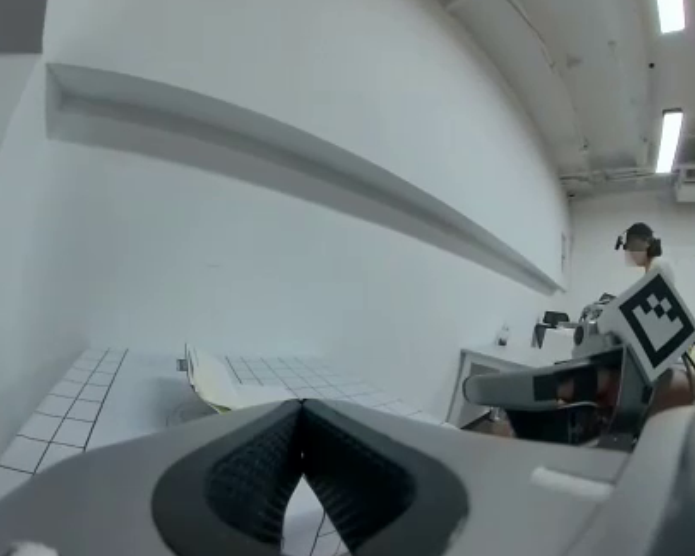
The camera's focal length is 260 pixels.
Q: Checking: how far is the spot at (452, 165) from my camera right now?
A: 117.9 cm
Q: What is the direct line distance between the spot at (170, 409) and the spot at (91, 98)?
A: 84.0 cm
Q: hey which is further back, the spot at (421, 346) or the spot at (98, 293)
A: The spot at (421, 346)
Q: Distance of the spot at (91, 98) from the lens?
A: 41.0 cm
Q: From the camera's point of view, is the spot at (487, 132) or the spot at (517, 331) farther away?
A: The spot at (517, 331)
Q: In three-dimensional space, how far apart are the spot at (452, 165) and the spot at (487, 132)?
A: 62.1 cm
